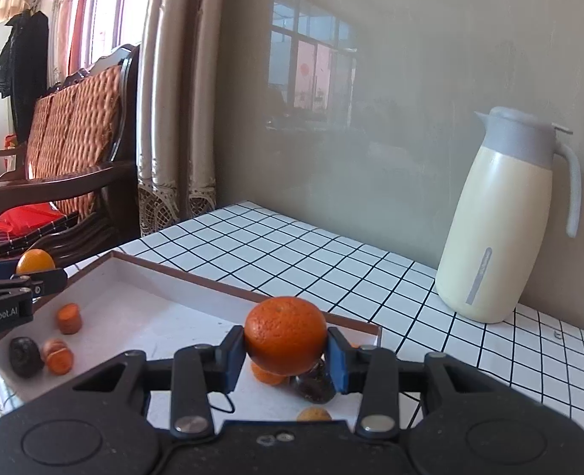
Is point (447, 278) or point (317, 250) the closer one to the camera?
point (447, 278)

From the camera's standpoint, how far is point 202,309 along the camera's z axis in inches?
13.42

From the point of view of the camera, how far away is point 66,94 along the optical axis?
3.339 feet

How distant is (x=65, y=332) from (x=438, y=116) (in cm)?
59.2

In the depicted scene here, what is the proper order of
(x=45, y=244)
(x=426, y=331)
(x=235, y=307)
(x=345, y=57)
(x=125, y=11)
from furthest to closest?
(x=125, y=11)
(x=45, y=244)
(x=345, y=57)
(x=426, y=331)
(x=235, y=307)

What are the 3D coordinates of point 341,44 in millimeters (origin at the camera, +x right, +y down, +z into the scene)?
(90, -353, 496)

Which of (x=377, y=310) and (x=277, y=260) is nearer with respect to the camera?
(x=377, y=310)

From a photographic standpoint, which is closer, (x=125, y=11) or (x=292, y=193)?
(x=292, y=193)

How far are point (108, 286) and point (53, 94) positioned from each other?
1.699m

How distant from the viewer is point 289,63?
568mm

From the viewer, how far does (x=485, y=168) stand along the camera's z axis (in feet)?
1.082

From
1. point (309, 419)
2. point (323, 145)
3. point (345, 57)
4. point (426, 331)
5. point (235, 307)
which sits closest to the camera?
point (309, 419)

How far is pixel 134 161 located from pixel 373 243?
619 millimetres

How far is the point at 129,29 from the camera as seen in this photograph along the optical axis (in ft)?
3.483

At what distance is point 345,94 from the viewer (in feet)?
1.723

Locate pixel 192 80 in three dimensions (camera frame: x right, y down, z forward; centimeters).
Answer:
(-21.2, -34.3, 60.1)

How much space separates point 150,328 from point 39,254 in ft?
0.509

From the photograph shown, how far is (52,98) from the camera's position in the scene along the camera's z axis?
1238 millimetres

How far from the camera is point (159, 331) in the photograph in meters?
0.308

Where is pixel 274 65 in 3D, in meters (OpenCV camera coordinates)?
(-0.036, -0.357, 0.589)

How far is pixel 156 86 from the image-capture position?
22.86 inches

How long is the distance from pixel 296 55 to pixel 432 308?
516 mm

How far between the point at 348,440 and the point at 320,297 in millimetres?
354
